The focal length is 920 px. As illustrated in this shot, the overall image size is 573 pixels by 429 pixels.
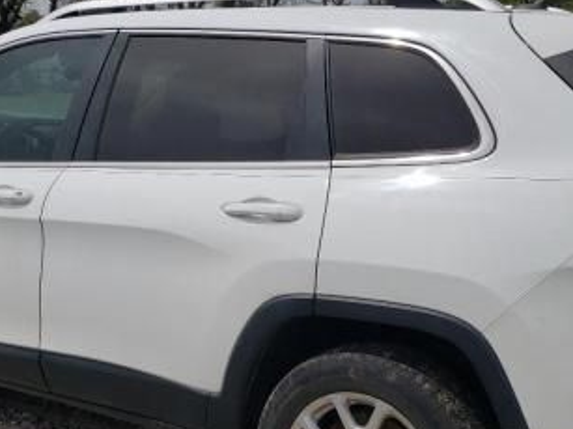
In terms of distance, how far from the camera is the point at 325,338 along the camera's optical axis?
297 cm

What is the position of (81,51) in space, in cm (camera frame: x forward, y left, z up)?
(360, 79, 62)

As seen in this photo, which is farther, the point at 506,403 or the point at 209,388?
the point at 209,388

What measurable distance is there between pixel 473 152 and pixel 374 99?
395 millimetres

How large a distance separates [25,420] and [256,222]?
1.89 m

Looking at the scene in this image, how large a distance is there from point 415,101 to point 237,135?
627mm

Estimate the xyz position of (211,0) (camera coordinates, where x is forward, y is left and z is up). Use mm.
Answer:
(3385, 268, 761)

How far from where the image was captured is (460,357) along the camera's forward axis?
2.69 metres

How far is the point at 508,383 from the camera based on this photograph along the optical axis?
98.8 inches

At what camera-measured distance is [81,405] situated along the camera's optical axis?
3456mm

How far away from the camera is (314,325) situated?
2936mm

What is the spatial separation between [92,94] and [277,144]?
0.88 metres

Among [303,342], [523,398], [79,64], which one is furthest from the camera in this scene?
[79,64]

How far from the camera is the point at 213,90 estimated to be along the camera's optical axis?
321 centimetres

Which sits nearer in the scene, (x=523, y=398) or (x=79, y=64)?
(x=523, y=398)

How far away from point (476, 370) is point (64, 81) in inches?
78.9

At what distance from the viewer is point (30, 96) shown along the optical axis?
3.80m

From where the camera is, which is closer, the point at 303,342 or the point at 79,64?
the point at 303,342

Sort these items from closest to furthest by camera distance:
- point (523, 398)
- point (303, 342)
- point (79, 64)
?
point (523, 398) → point (303, 342) → point (79, 64)

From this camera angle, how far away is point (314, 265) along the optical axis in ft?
9.09

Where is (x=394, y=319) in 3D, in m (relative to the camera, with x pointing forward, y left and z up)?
(2.65, -0.32, -0.31)

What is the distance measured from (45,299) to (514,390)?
5.88 feet

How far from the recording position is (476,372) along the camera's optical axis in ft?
8.43
